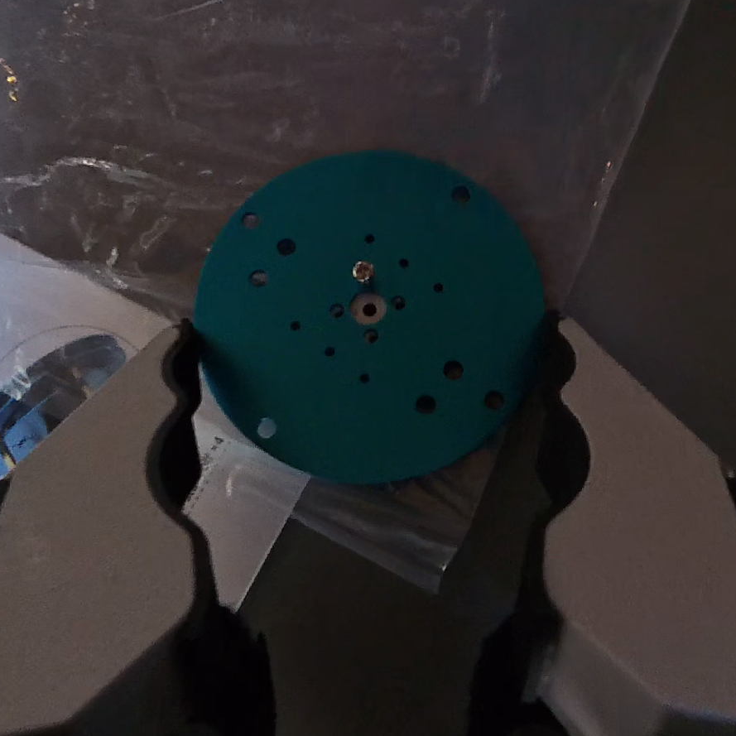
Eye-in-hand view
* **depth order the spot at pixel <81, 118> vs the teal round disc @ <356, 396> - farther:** The spot at pixel <81, 118>.
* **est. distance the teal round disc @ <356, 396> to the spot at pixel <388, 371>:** 0.009 metres.
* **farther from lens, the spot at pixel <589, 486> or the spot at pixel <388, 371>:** The spot at pixel <388, 371>.
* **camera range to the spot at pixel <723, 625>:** 0.070 metres.
